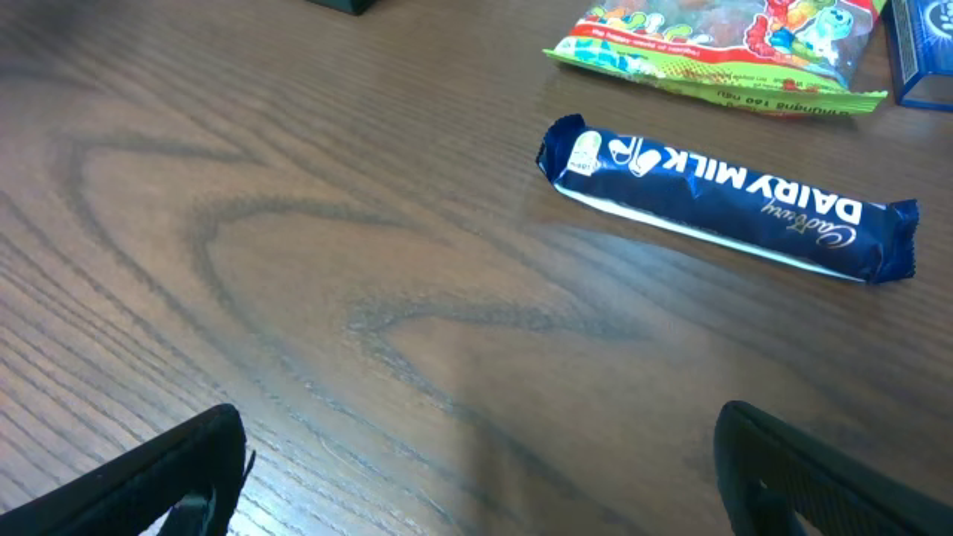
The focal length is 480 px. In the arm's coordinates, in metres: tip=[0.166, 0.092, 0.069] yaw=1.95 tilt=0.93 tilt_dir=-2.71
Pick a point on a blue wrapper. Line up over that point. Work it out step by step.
Blue wrapper: pixel (776, 218)
Spot straight below the gripper: (487, 481)
Offset right in the picture ~ 0.110 m
Offset up in the picture ~ 0.089 m
Picture right, in the arm's axes = (cos(yaw), sin(yaw)) = (cos(1.95), sin(1.95)) = (-0.370, 0.929)
Picture up, in the arm's axes = (-sin(yaw), cos(yaw)) = (-0.929, -0.370)
Move = offset right * picture right + offset up * picture up = 0.110 * (-0.370, 0.929) + 0.089 * (-0.929, -0.370) = (-0.123, 0.069) m
New position = tip + move = (0.166, 0.092) + (-0.123, 0.069) = (0.043, 0.161) m
Length of the move = sqrt((-0.123)**2 + 0.069**2) = 0.141 m
Lined up before moving (within 0.02 m)? 0.141 >= 0.02, so no
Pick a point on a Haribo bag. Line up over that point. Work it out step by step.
Haribo bag: pixel (752, 54)
Spot straight below the gripper: (487, 481)
Offset right in the picture ~ 0.123 m
Offset up in the picture ~ 0.177 m
Picture right, in the arm's axes = (cos(yaw), sin(yaw)) = (cos(1.95), sin(1.95)) = (-0.370, 0.929)
Picture up, in the arm's axes = (-sin(yaw), cos(yaw)) = (-0.929, -0.370)
Move = offset right * picture right + offset up * picture up = 0.123 * (-0.370, 0.929) + 0.177 * (-0.929, -0.370) = (-0.210, 0.049) m
New position = tip + move = (0.166, 0.092) + (-0.210, 0.049) = (-0.044, 0.141) m
Length of the move = sqrt((-0.210)**2 + 0.049**2) = 0.216 m
Lined up before moving (within 0.02 m)? 0.216 >= 0.02, so no
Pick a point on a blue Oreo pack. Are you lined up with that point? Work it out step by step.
Blue Oreo pack: pixel (928, 61)
Spot straight below the gripper: (487, 481)
Offset right in the picture ~ 0.200 m
Offset up in the picture ~ 0.172 m
Picture right, in the arm's axes = (cos(yaw), sin(yaw)) = (cos(1.95), sin(1.95)) = (-0.370, 0.929)
Picture up, in the arm's axes = (-sin(yaw), cos(yaw)) = (-0.929, -0.370)
Move = offset right * picture right + offset up * picture up = 0.200 * (-0.370, 0.929) + 0.172 * (-0.929, -0.370) = (-0.234, 0.122) m
New position = tip + move = (0.166, 0.092) + (-0.234, 0.122) = (-0.068, 0.214) m
Length of the move = sqrt((-0.234)**2 + 0.122**2) = 0.264 m
Lined up (within 0.02 m)? 0.264 >= 0.02, so no
